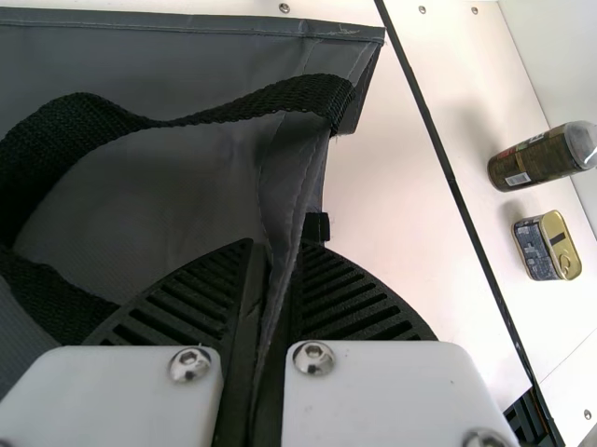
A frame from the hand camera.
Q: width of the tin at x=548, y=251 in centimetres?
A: about 7 cm
